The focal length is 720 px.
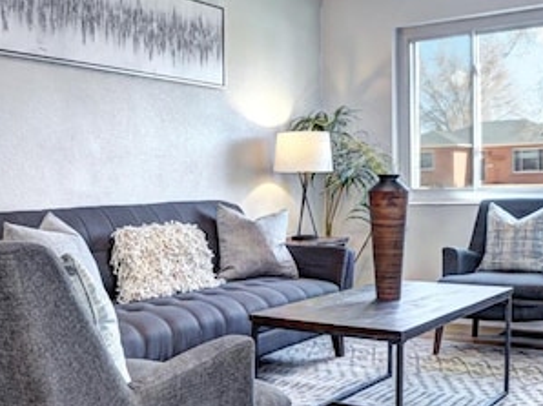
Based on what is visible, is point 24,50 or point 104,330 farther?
point 24,50

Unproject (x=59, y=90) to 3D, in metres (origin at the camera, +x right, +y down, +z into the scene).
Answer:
(-1.05, -0.56, 3.59)

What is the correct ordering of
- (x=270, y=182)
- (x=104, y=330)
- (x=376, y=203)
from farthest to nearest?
(x=270, y=182), (x=376, y=203), (x=104, y=330)

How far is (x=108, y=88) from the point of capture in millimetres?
3842

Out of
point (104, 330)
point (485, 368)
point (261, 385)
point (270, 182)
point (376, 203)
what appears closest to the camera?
point (104, 330)

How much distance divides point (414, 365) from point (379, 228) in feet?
3.89

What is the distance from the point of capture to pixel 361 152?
5167mm

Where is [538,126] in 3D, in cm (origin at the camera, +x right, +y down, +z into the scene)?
(180, -52, 472)

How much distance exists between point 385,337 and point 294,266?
1669 millimetres

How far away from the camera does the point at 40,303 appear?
52.9 inches

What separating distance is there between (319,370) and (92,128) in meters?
1.71

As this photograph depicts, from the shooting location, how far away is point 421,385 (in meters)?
3.39

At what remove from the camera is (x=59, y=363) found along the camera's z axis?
1.38 metres

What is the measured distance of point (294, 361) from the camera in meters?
3.89

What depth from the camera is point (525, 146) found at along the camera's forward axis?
15.7 feet

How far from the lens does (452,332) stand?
461 centimetres

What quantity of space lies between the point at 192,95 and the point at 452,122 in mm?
1945

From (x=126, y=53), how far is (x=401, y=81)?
7.35ft

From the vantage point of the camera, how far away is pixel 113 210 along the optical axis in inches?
146

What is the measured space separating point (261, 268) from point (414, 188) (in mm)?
1837

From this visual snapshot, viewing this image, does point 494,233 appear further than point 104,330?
Yes

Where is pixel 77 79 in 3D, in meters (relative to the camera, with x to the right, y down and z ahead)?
(-0.98, -0.63, 3.68)
